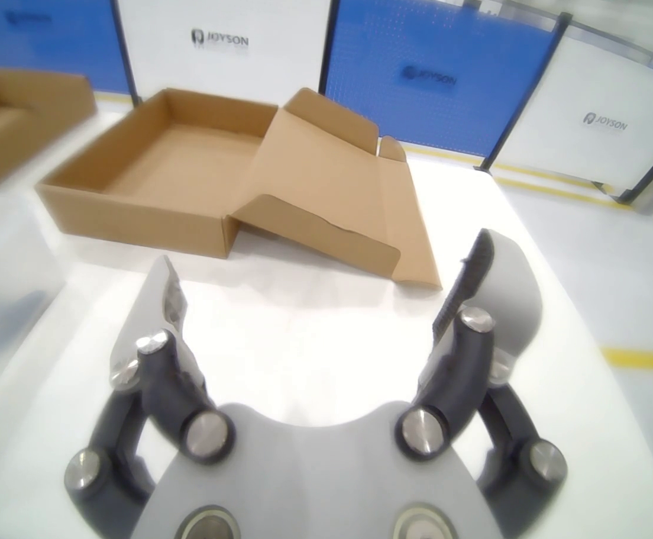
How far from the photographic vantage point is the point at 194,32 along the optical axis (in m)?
1.785

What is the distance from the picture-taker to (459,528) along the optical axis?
0.050 meters

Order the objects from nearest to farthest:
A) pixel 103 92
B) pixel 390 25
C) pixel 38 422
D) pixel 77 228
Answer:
1. pixel 38 422
2. pixel 77 228
3. pixel 390 25
4. pixel 103 92

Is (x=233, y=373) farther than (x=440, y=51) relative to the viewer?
No

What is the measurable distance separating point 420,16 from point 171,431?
2.405 meters

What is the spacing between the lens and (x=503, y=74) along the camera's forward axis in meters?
1.912

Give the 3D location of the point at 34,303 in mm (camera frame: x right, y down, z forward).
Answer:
(-284, 34, 262)

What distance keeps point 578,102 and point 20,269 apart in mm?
3208

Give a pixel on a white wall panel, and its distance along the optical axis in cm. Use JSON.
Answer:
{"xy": [220, 38], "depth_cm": 180.6}

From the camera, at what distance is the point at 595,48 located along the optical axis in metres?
1.742

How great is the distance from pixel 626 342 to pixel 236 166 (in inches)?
88.02

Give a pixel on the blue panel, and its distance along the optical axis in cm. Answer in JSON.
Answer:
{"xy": [427, 77], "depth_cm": 193.9}

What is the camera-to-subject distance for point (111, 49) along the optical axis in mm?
1890

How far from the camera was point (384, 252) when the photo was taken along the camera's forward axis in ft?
1.033

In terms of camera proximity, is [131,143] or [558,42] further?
[558,42]

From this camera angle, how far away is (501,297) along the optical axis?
8.8 centimetres

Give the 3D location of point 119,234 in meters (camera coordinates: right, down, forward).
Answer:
(-0.238, -0.040, 0.315)

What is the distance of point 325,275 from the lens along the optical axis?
34.6 cm

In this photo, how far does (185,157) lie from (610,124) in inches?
130.60
